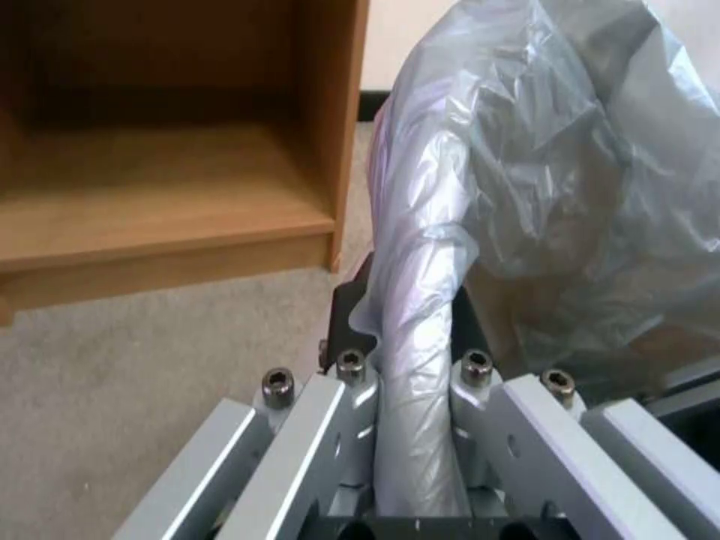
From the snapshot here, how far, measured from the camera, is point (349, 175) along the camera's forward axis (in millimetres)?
445

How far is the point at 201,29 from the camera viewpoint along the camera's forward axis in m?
0.579

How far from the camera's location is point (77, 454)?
13.37 inches

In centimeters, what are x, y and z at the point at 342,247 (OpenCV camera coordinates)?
(-2.8, -2.5, 55.4)

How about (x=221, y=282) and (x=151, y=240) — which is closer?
(x=151, y=240)

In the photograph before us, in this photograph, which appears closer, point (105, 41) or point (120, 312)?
point (120, 312)

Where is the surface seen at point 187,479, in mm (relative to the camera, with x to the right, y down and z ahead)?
(-33, 30, 69)

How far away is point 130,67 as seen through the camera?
0.574m

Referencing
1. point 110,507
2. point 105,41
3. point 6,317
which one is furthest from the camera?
point 105,41

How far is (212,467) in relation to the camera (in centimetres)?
7.1

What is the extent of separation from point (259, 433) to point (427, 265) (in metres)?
0.055

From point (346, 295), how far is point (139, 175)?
44.6 cm

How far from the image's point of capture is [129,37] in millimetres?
554

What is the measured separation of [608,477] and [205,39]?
2.218 ft

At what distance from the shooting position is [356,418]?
9.5 cm

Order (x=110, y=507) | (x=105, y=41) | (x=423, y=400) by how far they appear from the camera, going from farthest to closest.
(x=105, y=41), (x=110, y=507), (x=423, y=400)

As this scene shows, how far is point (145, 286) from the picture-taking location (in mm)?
444

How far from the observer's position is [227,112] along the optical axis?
0.586m

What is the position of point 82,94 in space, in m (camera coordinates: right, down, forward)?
(-0.425, -0.200, 0.551)

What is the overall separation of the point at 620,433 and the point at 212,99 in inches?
25.50

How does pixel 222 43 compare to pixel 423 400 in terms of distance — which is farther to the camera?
pixel 222 43

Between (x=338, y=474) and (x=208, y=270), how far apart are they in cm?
41.8
